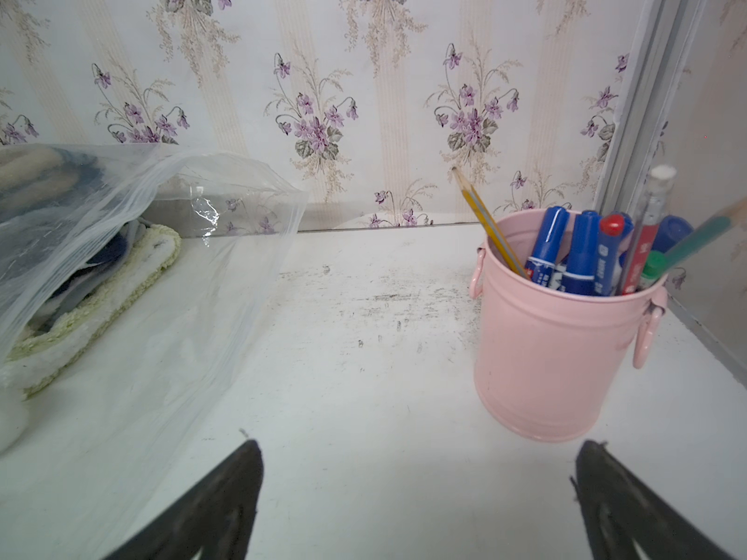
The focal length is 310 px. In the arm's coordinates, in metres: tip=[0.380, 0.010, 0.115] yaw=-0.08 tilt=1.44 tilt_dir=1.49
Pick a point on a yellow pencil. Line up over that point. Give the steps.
Yellow pencil: pixel (487, 223)
Spot straight below the gripper: below the picture
Gap right in the picture ~ 0.045 m
Gap up in the picture ~ 0.124 m
Picture right, in the arm's axes = (cos(yaw), sin(yaw)) = (cos(-0.08), sin(-0.08)) = (0.997, -0.080)
Picture up, in the arm's axes = (-sin(yaw), cos(yaw)) = (0.080, 0.997)
Move = gap right * picture right + gap up * picture up = 0.045 * (0.997, -0.080) + 0.124 * (0.080, 0.997) = (0.055, 0.120) m
New position = tip + move = (0.380, 0.010) + (0.055, 0.120) = (0.435, 0.130) m
Length of the move = sqrt(0.055**2 + 0.120**2) = 0.132 m
Already lined up (within 0.02 m)? 0.132 >= 0.02, so no
